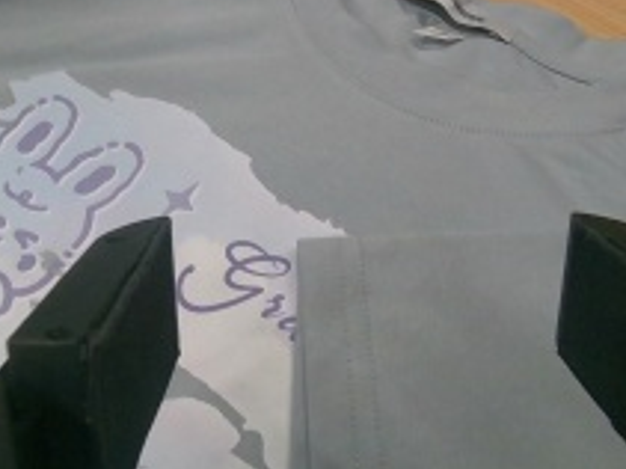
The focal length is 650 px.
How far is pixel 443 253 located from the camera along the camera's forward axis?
19.0cm

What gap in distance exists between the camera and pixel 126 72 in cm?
22.9

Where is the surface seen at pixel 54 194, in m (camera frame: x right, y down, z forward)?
(-0.081, -0.013, 0.202)

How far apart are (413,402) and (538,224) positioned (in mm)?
68

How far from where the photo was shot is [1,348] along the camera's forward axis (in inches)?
6.92

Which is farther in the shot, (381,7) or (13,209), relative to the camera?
(381,7)

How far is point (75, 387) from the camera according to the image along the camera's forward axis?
6.4 cm

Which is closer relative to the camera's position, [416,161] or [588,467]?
[588,467]

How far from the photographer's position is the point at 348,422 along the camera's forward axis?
0.542 feet

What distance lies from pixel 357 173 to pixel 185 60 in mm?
79

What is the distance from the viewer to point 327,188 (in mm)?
202

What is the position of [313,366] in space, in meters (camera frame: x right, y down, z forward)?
(0.000, 0.035, 0.173)

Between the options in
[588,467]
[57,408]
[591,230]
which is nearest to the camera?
[57,408]

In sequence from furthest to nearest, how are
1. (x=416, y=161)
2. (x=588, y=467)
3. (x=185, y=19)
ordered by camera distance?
(x=185, y=19) > (x=416, y=161) > (x=588, y=467)

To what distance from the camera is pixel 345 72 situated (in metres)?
0.227

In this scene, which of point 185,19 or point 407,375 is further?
point 185,19

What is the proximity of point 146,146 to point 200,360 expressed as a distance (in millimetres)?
77

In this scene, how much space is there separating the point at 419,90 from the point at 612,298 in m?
0.149

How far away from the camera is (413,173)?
0.204 m

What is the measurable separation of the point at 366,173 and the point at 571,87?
0.080 metres

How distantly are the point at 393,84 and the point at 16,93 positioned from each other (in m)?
0.132

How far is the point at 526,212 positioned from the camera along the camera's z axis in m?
0.196

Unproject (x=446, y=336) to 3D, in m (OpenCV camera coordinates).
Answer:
(0.036, 0.028, 0.177)
